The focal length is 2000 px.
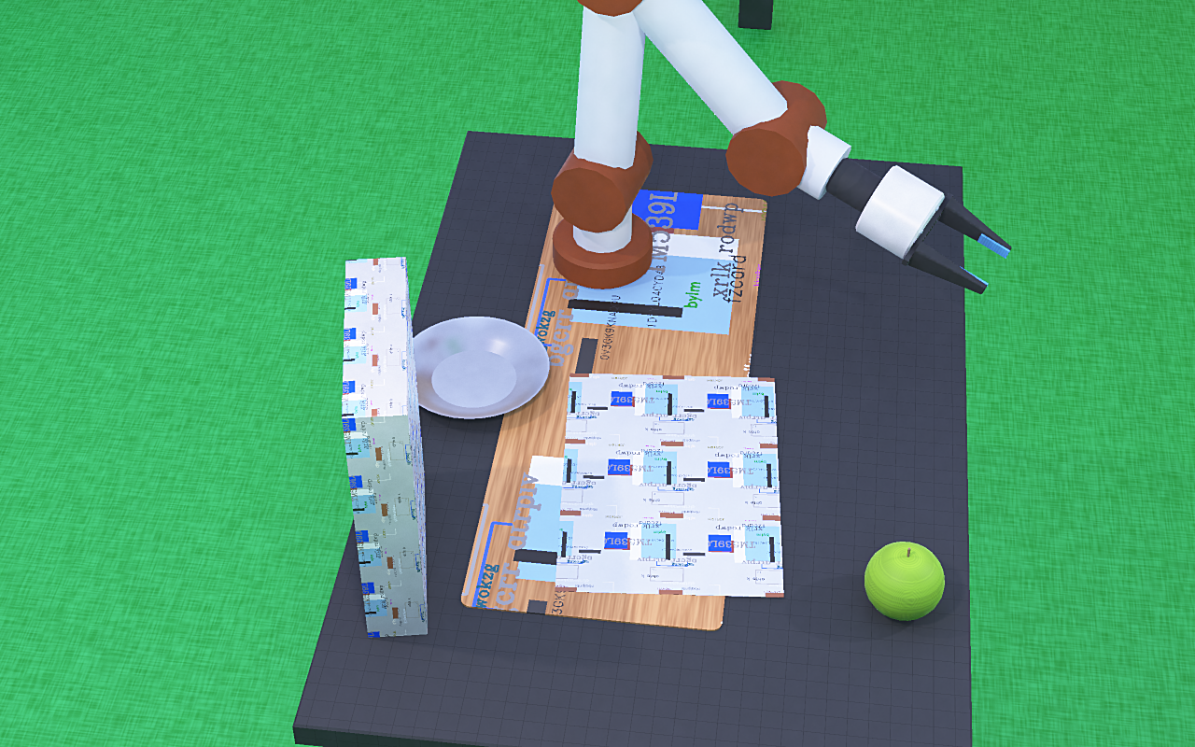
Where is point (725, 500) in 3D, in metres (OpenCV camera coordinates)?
(0.123, 0.122, 1.927)

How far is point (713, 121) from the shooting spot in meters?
4.001

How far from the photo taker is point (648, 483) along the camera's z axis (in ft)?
6.377

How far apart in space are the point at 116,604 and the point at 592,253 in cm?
126.8

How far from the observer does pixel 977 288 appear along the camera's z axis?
2011 mm

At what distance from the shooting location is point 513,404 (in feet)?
6.565

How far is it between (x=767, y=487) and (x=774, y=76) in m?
2.306

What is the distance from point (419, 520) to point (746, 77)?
0.572m

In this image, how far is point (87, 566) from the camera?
3.125 meters

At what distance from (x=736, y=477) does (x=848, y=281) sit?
33.0 cm

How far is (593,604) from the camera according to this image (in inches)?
72.04

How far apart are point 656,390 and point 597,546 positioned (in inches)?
8.79

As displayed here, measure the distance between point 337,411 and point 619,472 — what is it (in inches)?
59.09

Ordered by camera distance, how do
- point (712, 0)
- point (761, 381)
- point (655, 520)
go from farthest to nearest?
point (712, 0)
point (761, 381)
point (655, 520)

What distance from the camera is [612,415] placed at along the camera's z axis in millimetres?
2013

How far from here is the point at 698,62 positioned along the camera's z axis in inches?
77.65

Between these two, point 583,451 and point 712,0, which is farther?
point 712,0

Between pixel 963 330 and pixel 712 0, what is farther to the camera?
pixel 712 0

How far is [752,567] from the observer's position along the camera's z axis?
186.3 centimetres

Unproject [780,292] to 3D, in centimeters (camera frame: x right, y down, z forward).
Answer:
(19.7, -8.7, 215.8)

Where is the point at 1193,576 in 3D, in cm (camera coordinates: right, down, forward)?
(92.4, 31.5, 310.7)

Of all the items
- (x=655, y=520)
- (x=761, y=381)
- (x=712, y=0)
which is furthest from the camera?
(x=712, y=0)
